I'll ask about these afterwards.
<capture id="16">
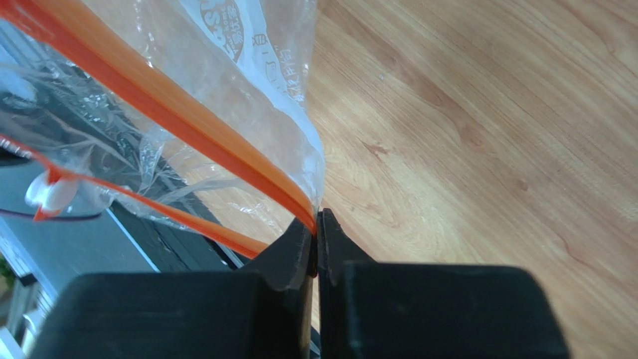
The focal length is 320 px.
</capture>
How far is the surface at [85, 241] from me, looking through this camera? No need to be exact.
56 cm.

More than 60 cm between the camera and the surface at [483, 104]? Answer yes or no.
No.

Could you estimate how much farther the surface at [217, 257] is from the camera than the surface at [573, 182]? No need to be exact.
19 cm.

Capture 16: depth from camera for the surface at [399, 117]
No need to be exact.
26 cm.

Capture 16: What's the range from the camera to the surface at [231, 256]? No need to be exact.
40 cm.

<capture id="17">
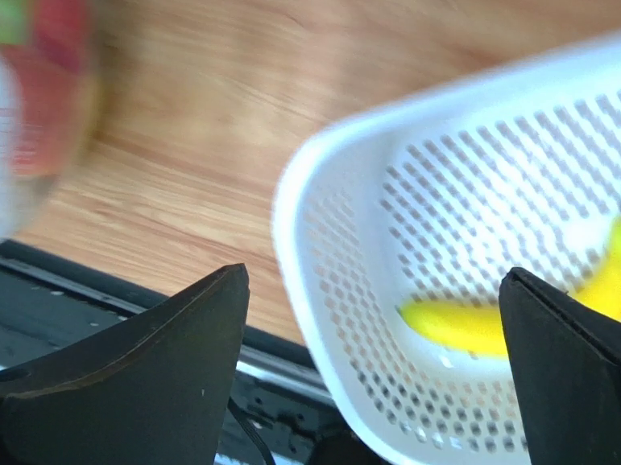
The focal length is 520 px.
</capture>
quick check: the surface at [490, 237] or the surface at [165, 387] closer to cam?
The surface at [165, 387].

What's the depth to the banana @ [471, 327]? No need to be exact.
34 cm.

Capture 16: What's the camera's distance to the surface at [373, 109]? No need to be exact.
27 cm.

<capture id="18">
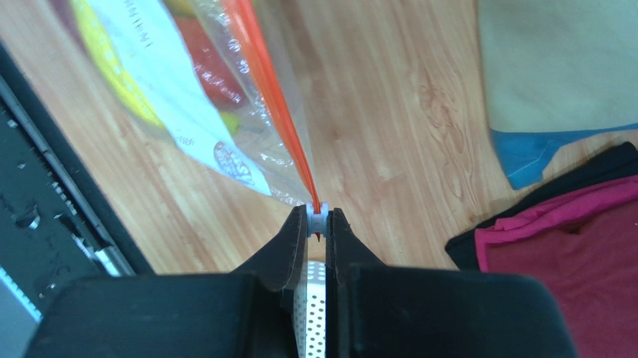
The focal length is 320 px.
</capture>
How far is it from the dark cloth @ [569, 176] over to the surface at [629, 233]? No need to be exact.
7 cm.

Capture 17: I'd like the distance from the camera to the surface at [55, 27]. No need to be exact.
34 cm.

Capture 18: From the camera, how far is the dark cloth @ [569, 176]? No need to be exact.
34 cm.

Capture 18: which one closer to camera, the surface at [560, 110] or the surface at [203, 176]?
The surface at [560, 110].

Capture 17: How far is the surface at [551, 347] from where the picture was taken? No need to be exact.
10 cm.

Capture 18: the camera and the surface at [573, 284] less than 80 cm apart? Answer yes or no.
Yes.

